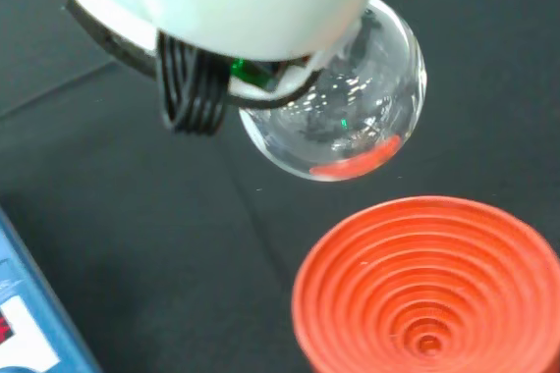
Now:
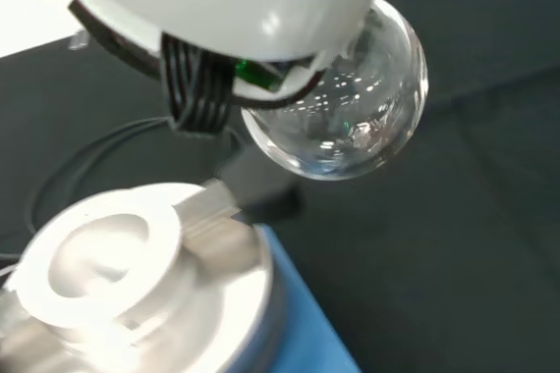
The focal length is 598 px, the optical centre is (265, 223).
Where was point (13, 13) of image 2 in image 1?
out of view
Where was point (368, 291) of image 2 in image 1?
[74, 192]
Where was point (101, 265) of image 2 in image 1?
out of view
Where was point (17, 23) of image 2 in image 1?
out of view
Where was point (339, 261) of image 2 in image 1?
[53, 175]
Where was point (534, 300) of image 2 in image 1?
[203, 169]
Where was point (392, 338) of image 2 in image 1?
[87, 222]
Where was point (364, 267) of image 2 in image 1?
[73, 175]
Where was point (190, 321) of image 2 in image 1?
out of view
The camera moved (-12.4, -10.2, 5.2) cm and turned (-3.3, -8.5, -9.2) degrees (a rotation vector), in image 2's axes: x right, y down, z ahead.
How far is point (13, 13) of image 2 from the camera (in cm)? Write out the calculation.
Match in image 1: out of view, so can't triangulate
Depth by eye: about 80.7 cm
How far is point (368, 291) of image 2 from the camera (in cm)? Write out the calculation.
Match in image 1: (74, 192)
Lens distortion: small
Without the rotation = (74, 192) rotated by (3.3, 8.5, 9.2) degrees = (177, 137)
Shift in x = 177 - 368 = -191 px
Pixels from centre = 177 - 265 = -88 px
Depth = (focal length * move right - pixels from centre * move ahead) / shift = (598 * (-12.4) - (-88) * 5.2) / (-191) = (-7415.2 - (-457.6)) / (-191) = -6957.6 / (-191) = 36.4 cm
